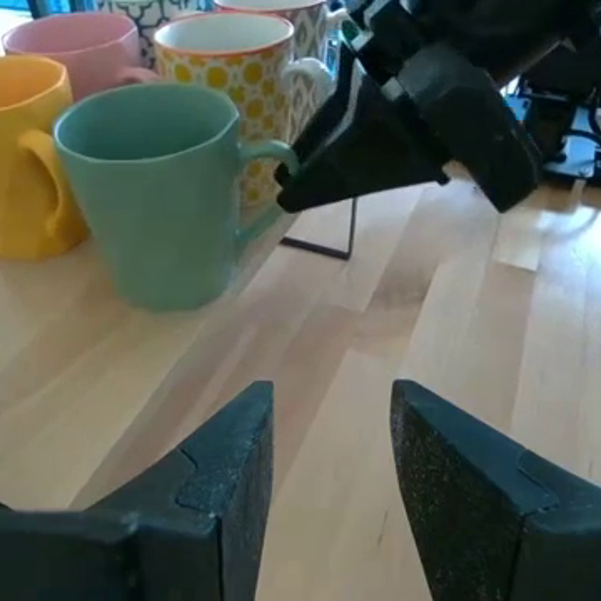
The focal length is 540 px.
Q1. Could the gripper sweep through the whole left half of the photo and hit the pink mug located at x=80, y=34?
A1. Yes

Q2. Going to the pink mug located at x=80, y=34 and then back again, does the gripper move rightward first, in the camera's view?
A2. No

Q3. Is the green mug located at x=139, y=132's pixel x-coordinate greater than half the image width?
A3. No

